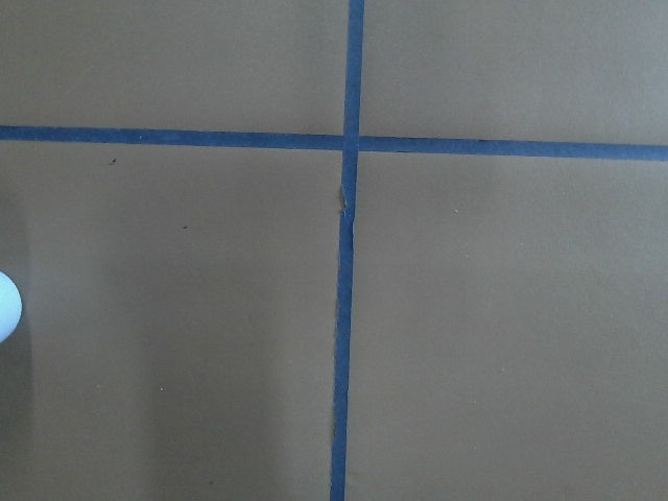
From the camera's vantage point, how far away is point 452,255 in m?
0.33

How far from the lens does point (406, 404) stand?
330mm

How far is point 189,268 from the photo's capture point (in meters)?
0.33

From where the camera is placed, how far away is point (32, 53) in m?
0.32

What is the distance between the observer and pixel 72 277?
0.33 meters

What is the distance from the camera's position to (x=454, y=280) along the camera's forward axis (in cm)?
32.6

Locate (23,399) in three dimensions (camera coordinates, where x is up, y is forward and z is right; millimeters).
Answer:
(-104, 331, -215)

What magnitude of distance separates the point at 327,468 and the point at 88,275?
0.21m

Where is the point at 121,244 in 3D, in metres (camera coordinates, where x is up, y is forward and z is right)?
(0.003, 0.326, -0.144)

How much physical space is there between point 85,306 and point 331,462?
0.20m

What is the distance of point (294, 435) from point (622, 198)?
0.899ft

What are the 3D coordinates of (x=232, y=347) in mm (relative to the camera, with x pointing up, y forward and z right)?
(-67, 329, -70)

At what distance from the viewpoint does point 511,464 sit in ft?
1.09

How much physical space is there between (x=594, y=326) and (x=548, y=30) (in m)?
0.20

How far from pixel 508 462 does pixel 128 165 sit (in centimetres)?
32.8

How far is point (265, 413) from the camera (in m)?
0.33

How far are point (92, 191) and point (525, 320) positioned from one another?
1.002 ft

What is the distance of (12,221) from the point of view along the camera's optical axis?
12.83 inches
